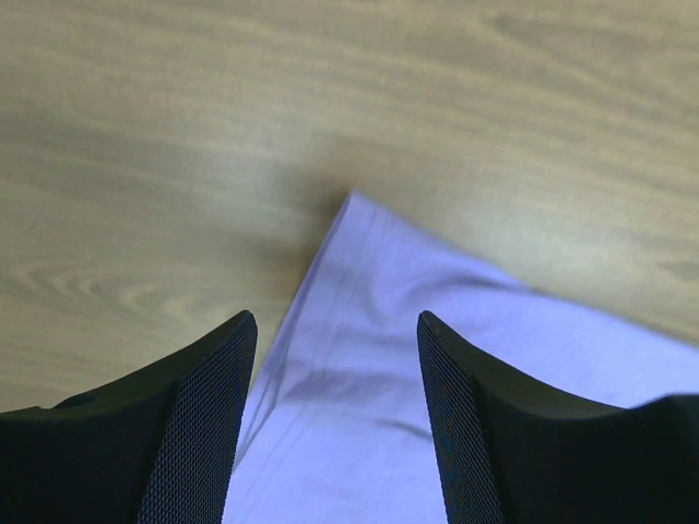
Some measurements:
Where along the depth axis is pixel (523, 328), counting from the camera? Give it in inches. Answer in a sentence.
The estimated depth of pixel (523, 328) from the camera is 8.9 in.
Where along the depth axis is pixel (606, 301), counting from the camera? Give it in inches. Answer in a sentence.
The estimated depth of pixel (606, 301) from the camera is 9.0 in.
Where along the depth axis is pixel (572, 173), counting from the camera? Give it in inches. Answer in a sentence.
The estimated depth of pixel (572, 173) from the camera is 8.5 in.
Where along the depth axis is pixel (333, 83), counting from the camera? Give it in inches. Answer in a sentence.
The estimated depth of pixel (333, 83) from the camera is 7.9 in.
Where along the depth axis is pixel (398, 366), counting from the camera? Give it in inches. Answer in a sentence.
The estimated depth of pixel (398, 366) from the camera is 8.9 in.
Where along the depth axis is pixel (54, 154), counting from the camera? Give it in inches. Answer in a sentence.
The estimated depth of pixel (54, 154) from the camera is 7.7 in.
